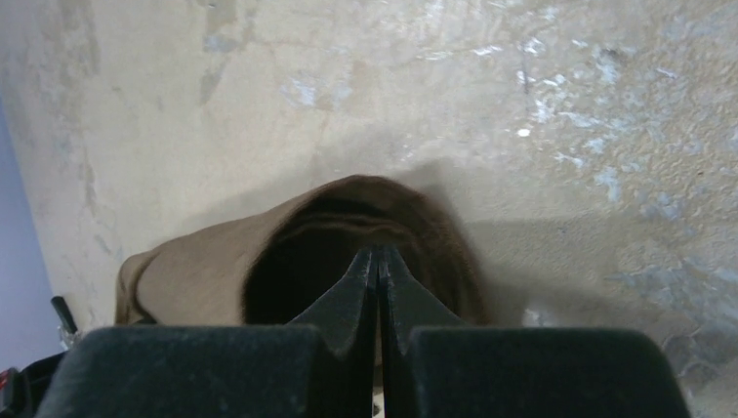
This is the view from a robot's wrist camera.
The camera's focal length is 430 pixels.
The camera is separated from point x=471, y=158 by 5.5 in.
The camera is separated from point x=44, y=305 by 25.9 in.
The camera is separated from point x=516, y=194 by 5.2 in.
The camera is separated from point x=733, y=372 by 4.1 in.
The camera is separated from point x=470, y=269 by 5.9 in.
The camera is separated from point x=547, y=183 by 4.9 in.
